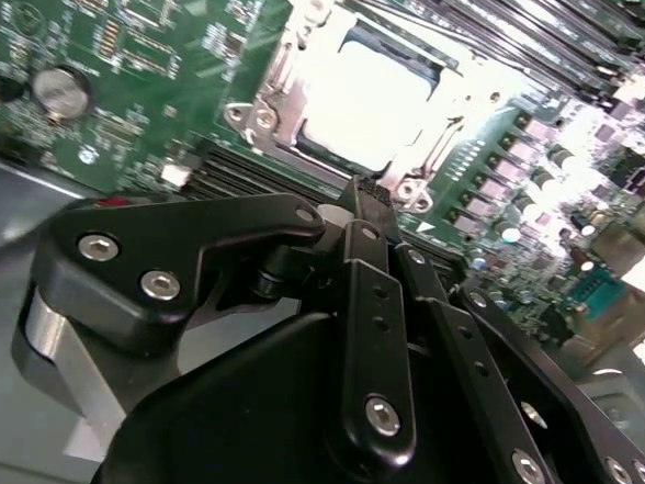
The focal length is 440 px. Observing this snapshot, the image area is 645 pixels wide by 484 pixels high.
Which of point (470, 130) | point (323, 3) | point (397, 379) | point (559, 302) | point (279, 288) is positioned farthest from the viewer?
point (559, 302)

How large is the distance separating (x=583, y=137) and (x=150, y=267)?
190 millimetres

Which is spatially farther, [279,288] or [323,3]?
[323,3]

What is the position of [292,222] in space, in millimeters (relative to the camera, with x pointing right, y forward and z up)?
(-8, 110, 5)

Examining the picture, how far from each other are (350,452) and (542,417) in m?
0.060

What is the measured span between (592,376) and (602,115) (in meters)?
0.125

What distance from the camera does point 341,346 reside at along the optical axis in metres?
0.079

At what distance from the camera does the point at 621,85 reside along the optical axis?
16.4 centimetres

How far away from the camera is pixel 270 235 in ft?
0.340

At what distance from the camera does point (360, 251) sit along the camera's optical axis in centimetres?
11.2

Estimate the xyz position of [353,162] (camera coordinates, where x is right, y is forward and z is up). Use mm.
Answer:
(14, 190, 35)

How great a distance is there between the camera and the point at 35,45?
16.9cm

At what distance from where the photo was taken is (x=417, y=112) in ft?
0.577

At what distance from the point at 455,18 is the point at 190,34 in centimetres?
10.2

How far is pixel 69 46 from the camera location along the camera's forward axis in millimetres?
170

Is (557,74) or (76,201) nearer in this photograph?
(557,74)

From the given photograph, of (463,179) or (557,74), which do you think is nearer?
(557,74)

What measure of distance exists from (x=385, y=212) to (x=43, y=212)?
147 millimetres

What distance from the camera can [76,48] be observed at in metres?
0.170

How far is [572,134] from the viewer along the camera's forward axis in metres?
0.187

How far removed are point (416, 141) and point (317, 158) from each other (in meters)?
0.043

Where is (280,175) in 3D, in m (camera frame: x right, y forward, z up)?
(-0.019, 0.196, 0.030)

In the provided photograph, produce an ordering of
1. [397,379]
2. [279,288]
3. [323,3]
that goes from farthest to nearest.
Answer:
[323,3] > [279,288] > [397,379]
